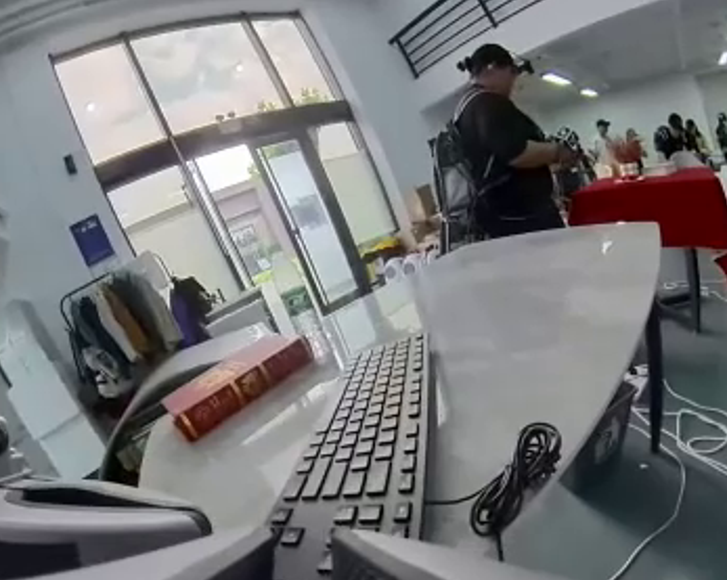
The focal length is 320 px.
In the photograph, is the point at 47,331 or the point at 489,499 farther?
the point at 47,331

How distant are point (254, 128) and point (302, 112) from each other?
0.806 m

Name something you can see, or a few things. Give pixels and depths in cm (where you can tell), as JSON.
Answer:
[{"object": "red book", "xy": [239, 380], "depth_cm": 47.6}, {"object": "coiled black cable", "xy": [520, 474]}, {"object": "black keyboard", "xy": [365, 434], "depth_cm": 26.7}, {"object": "pale marble worktop", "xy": [543, 331], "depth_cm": 39.2}]

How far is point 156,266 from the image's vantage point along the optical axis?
263.0 centimetres

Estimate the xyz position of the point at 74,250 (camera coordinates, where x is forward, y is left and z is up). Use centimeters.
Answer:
(241.0, 275.2, 58.3)

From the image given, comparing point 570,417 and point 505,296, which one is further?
point 505,296

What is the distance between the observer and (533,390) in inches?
11.24

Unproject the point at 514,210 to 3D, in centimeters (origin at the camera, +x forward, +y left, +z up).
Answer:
(141.4, -65.5, 36.2)

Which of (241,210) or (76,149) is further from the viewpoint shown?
(241,210)

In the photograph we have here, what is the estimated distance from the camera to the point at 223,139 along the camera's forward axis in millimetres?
3716

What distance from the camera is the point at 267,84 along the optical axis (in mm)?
4216

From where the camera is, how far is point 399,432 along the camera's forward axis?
254 millimetres

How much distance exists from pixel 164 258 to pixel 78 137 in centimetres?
166.8

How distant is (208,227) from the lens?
351.7 cm

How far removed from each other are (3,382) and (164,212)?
2.439m

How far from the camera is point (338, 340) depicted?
0.653 metres

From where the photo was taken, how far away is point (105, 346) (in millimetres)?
2225

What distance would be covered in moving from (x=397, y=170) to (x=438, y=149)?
352.4 centimetres
